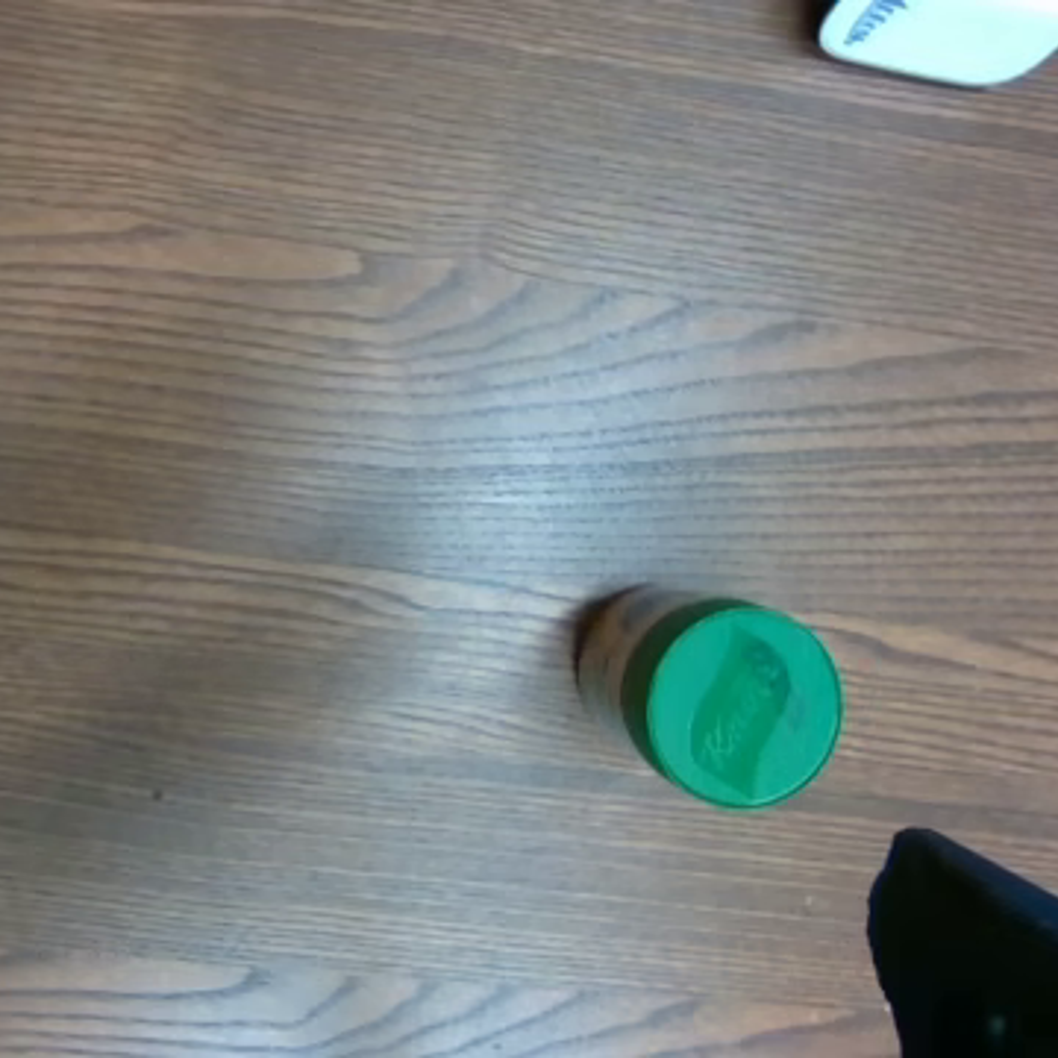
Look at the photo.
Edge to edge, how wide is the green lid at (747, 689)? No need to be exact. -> about 0.06 m
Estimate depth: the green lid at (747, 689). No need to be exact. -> about 0.30 m
